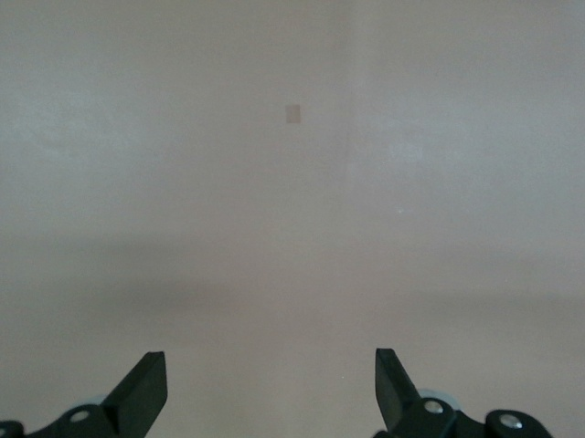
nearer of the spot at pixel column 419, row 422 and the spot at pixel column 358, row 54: the spot at pixel column 419, row 422
